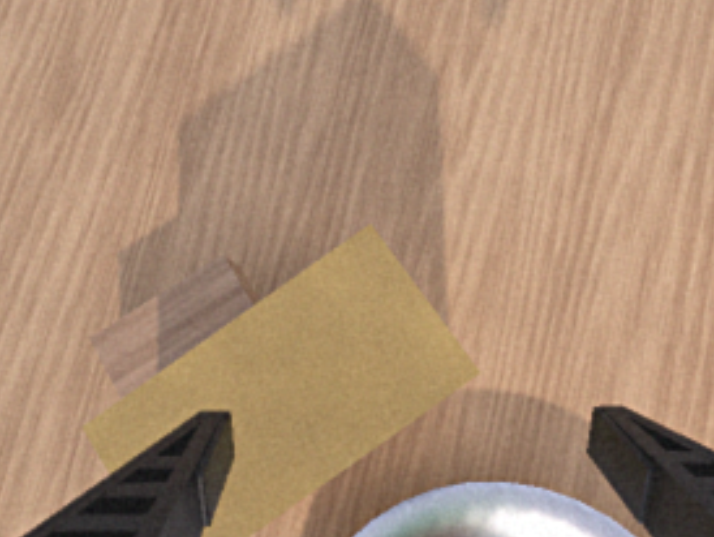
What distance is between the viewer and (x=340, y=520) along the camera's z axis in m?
0.199

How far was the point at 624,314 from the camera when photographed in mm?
209

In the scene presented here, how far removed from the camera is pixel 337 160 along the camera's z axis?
230 millimetres

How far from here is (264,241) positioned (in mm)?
224

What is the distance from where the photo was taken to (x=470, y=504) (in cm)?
18.2

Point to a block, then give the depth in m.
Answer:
[298,384], 0.140 m

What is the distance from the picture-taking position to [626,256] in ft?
0.700

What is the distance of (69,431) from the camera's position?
21.2cm
